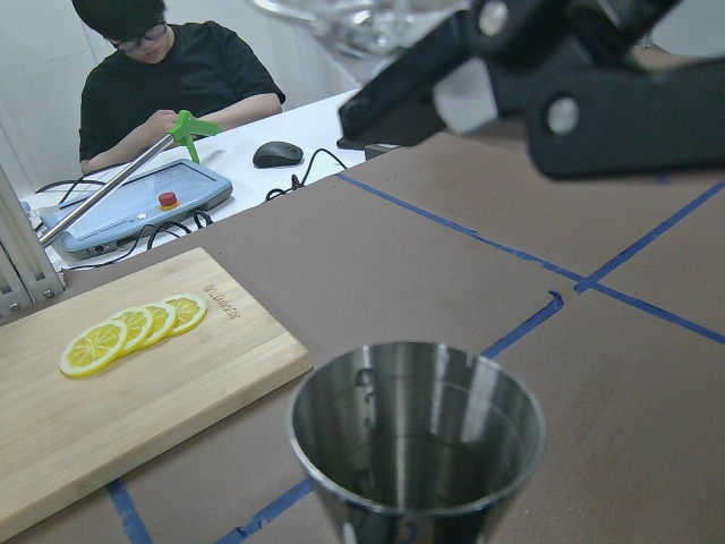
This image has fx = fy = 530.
Q: What's the z-distance of the spot at x=625, y=279 from the camera? Use centimetres.
A: 46.7
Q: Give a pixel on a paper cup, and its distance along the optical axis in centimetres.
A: no paper cup visible
